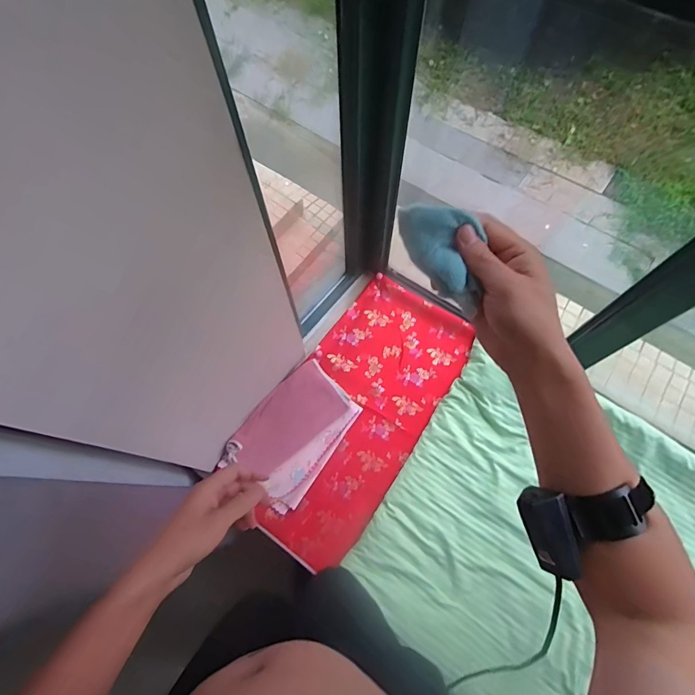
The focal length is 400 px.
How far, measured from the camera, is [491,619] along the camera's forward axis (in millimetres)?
928

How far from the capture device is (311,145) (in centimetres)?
227.3

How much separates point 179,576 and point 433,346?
961mm

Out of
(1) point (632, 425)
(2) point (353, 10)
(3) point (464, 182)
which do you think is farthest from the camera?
(3) point (464, 182)

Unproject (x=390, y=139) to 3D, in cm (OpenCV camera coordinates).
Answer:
(9.2, -44.1, 84.0)

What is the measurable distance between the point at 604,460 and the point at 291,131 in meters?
2.403

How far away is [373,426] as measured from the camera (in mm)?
1130

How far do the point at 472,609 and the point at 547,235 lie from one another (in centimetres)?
205.5

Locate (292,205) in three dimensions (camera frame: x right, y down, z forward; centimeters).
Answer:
(-22.8, -59.1, 165.0)

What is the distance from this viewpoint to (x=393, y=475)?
3.560 ft

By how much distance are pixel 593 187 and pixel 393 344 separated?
6.673 ft

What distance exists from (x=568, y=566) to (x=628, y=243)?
2.481 meters

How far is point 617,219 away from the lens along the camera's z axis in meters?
2.245

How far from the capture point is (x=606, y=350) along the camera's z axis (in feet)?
2.960

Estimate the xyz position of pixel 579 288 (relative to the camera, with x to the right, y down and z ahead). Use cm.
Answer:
(120.9, -30.6, 206.3)

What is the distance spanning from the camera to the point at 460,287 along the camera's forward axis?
1.083ft

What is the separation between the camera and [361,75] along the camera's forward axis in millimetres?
711

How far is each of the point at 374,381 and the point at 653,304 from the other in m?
0.689

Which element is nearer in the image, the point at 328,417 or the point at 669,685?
the point at 669,685

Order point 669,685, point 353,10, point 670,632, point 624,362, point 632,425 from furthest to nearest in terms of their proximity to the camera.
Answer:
point 624,362
point 632,425
point 353,10
point 670,632
point 669,685

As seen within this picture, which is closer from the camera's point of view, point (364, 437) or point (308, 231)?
point (364, 437)

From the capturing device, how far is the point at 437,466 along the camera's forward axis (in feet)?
3.445

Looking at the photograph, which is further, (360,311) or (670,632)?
(360,311)
